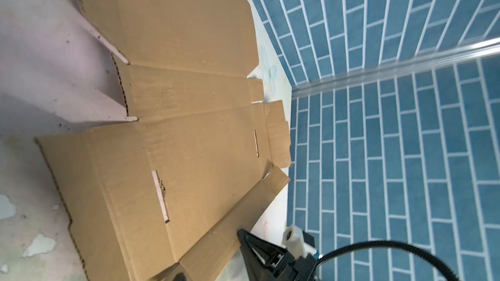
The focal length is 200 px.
The gap between the jaw tips and the cardboard box located at (167, 180) is about 150 mm.
